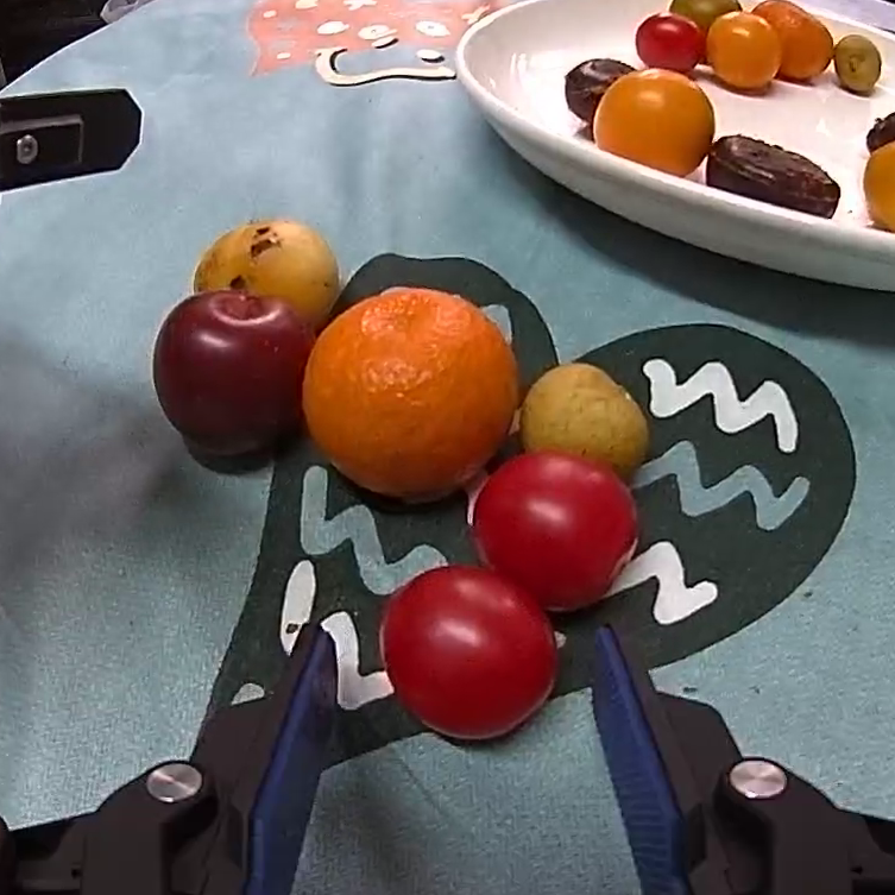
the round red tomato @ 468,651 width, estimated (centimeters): 2.9
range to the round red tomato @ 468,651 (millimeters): 114
